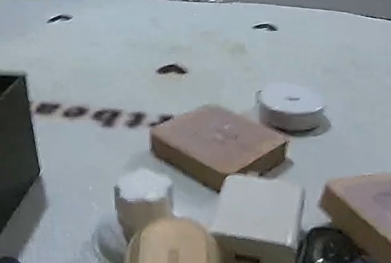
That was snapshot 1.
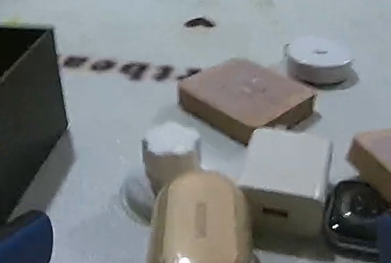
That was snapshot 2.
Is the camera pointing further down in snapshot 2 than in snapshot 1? Yes
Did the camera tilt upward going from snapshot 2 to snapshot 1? Yes
